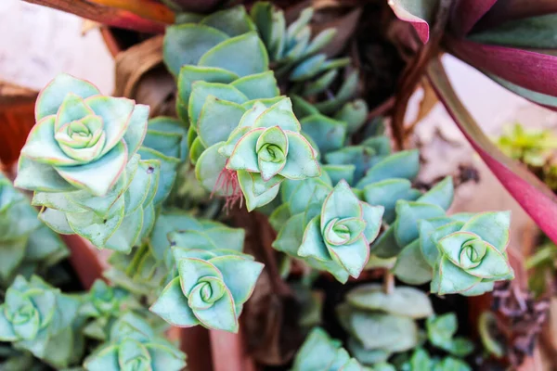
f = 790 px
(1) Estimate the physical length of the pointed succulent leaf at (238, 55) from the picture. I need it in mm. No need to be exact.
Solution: ~27 mm
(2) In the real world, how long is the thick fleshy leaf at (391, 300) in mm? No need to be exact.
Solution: ~35 mm
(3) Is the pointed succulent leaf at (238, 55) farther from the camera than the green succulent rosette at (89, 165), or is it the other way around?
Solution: The pointed succulent leaf
